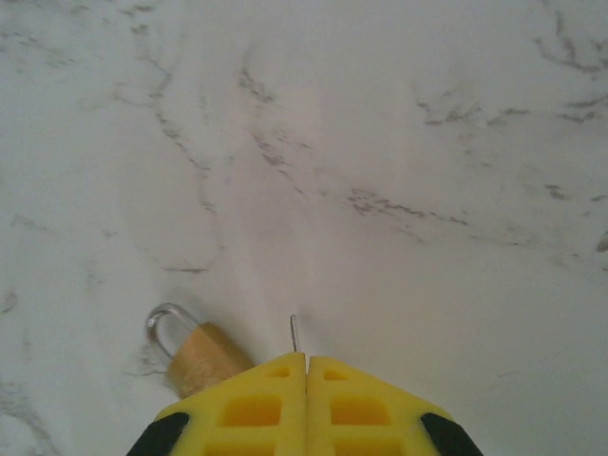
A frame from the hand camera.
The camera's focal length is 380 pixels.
- Need depth of the key at pixel (295, 334) from the camera.
- 11.1 cm.
- The brass padlock at pixel (204, 356) to the spot at pixel (553, 324), how far?
- 9.2 cm.
- Work out how far the brass padlock at pixel (204, 356) is from the camera's viewpoint.
- 11.1 cm.
- For the spot at pixel (471, 387) and the spot at pixel (33, 225), which is farther from the camera?
- The spot at pixel (33, 225).
- Compared with the spot at pixel (577, 174), is the spot at pixel (287, 68) closer to the camera? Yes or no?
- No.
